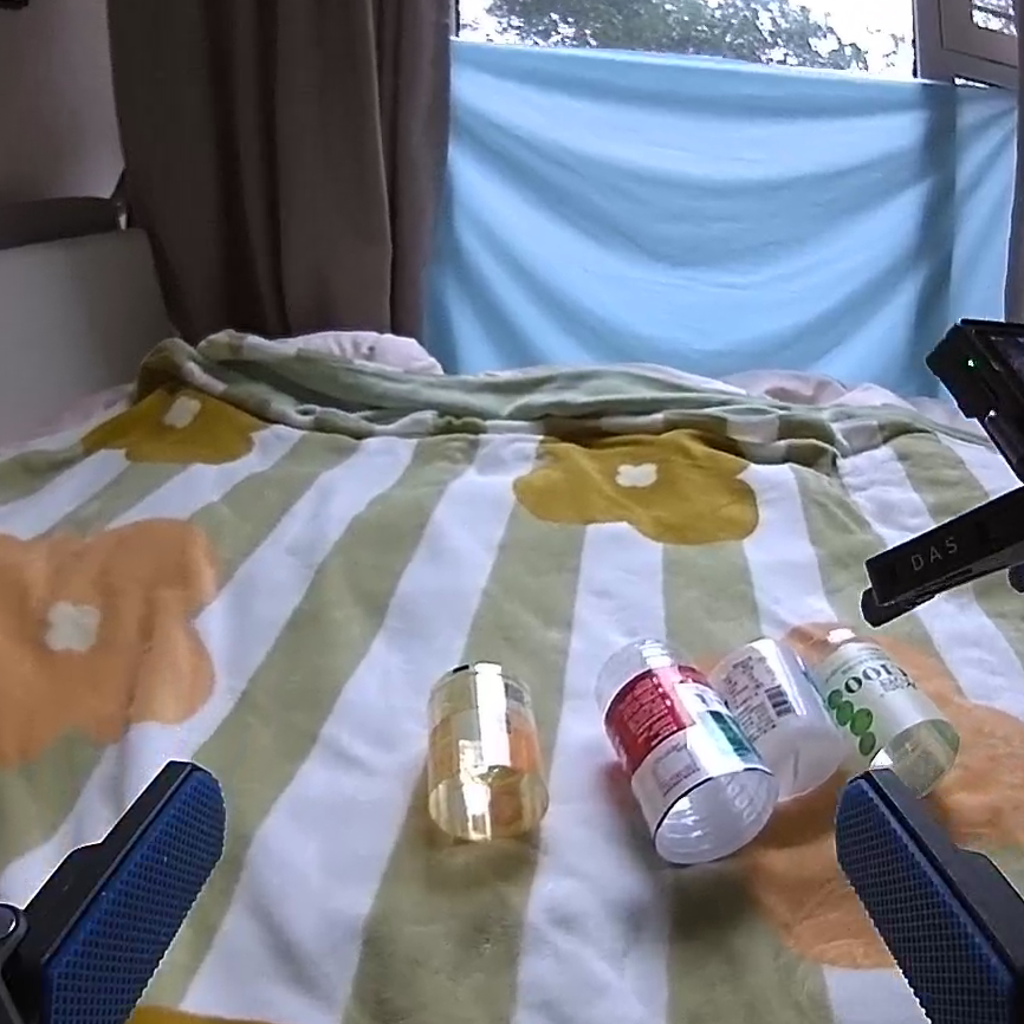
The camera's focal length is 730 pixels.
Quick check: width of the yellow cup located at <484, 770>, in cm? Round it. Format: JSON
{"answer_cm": 6}

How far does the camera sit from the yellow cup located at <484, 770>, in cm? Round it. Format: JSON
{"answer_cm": 34}

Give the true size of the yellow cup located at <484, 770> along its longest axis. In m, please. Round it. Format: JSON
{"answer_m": 0.09}

